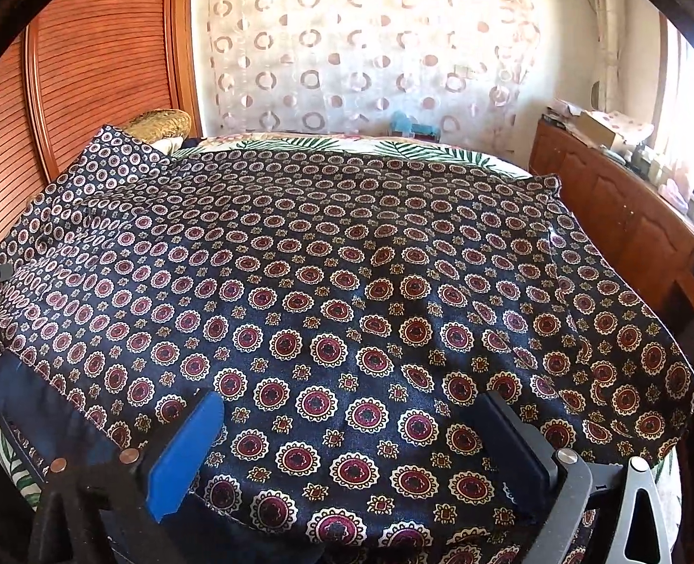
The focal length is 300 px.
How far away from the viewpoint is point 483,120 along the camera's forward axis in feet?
5.301

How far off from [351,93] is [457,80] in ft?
2.179

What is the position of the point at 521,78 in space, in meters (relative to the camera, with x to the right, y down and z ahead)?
(1.072, -1.313, 1.371)

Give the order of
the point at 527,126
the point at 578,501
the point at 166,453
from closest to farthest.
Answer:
the point at 578,501 → the point at 166,453 → the point at 527,126

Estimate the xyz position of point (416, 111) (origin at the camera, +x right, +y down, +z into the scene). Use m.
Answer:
(0.428, -1.088, 1.688)

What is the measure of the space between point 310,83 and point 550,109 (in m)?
1.546

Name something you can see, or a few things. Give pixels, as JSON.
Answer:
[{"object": "wooden sideboard", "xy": [642, 229]}]

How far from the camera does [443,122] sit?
66.55 inches

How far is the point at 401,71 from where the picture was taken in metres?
1.541

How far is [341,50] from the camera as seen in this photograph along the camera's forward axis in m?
1.480

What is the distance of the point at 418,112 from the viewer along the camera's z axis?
169.2 centimetres

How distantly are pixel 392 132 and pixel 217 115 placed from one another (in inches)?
48.34

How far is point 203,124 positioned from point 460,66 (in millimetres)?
1780

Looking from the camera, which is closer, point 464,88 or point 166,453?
point 166,453

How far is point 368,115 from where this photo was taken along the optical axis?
176.1 centimetres

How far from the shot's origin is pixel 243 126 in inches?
73.61

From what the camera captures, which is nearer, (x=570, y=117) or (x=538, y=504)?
(x=538, y=504)

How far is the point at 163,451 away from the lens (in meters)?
0.063
